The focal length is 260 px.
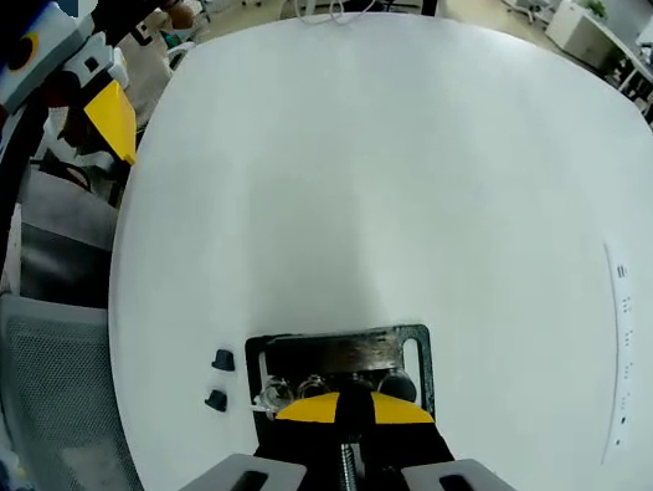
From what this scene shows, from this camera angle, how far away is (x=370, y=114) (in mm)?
244

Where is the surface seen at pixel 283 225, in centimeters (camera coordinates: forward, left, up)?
(21.6, 3.5, 1.7)

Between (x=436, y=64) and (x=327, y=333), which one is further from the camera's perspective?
(x=436, y=64)

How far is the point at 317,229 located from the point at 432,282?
100 mm

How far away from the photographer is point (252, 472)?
0.150ft

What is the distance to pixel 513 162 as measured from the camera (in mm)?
217

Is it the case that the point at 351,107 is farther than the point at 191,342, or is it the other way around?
the point at 351,107

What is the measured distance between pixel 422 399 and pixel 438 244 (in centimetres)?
12.3

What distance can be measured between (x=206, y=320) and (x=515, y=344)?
10.30 inches

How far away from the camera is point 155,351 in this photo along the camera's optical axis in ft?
0.640

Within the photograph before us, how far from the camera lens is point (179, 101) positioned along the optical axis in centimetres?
29.3

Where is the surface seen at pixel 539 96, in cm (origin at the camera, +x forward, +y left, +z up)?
(24.9, -30.6, 23.7)

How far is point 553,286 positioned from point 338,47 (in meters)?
0.385

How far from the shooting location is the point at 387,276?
0.640 ft

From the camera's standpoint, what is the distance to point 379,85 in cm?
25.9

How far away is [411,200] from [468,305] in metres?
0.098

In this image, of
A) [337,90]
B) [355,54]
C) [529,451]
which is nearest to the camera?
[529,451]

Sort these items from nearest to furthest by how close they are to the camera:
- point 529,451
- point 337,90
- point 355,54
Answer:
point 529,451, point 337,90, point 355,54

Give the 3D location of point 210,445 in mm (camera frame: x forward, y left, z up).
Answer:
(166, 108, -170)

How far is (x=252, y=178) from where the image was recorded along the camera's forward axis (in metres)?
0.233

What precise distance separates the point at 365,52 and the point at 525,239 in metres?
0.299

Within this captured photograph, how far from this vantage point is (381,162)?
22.5 centimetres
